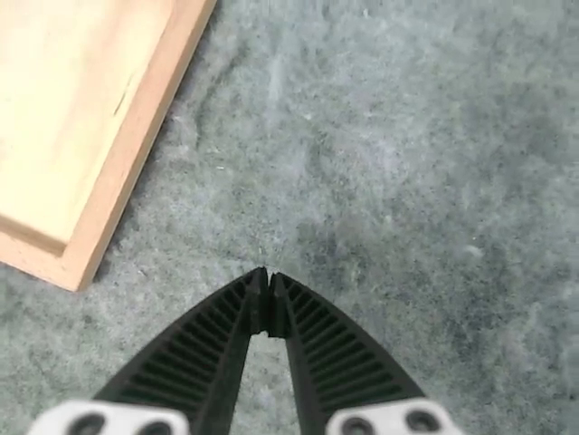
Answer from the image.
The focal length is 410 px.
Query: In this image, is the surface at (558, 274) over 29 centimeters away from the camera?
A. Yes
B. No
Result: B
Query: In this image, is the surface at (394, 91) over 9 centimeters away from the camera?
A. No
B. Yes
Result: B
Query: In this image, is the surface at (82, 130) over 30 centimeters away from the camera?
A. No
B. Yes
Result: A
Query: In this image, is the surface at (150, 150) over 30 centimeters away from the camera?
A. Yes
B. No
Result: B
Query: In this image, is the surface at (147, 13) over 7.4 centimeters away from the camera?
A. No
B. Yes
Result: B
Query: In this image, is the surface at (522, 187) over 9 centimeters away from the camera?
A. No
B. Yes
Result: B
